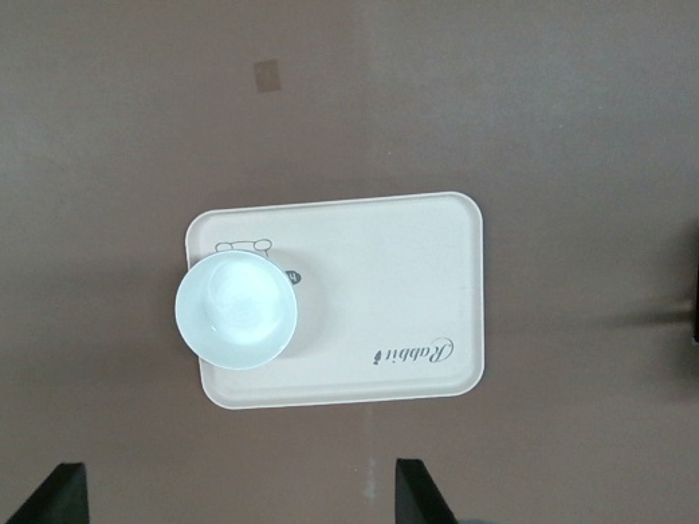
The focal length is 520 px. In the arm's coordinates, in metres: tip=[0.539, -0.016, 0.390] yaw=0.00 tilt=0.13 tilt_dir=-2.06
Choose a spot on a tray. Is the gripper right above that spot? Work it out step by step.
Tray: at (405, 295)
Going straight down, the gripper lands at: (289, 257)
Gap right in the image ≈ 0.123 m
Gap up in the image ≈ -0.042 m
Image right, in the arm's axes = (cos(yaw), sin(yaw)) = (cos(0.00), sin(0.00)) = (1.000, 0.000)
Image up, in the arm's axes = (-sin(yaw), cos(yaw)) = (0.000, 1.000)
Move = gap right · image right + gap up · image up = 0.123 · (1.000, 0.000) + (-0.042) · (0.000, 1.000) = (0.123, -0.042) m
Target = tip + move = (0.539, -0.016) + (0.123, -0.042) = (0.662, -0.058) m
Distance to move = √(0.123² + (-0.042)²) = 0.130 m
Lined up (within 0.02 m)? 0.130 ≥ 0.02, so no
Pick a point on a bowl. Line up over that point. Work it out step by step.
Bowl: at (235, 308)
Going straight down, the gripper lands at: (289, 257)
Gap right in the image ≈ -0.056 m
Gap up in the image ≈ -0.051 m
Image right, in the arm's axes = (cos(yaw), sin(yaw)) = (cos(0.00), sin(0.00)) = (1.000, 0.000)
Image up, in the arm's axes = (-sin(yaw), cos(yaw)) = (0.000, 1.000)
Move = gap right · image right + gap up · image up = -0.056 · (1.000, 0.000) + (-0.051) · (0.000, 1.000) = (-0.056, -0.051) m
Target = tip + move = (0.539, -0.016) + (-0.056, -0.051) = (0.483, -0.067) m
Distance to move = √((-0.056)² + (-0.051)²) = 0.076 m
Already lined up (within 0.02 m)? 0.076 ≥ 0.02, so no
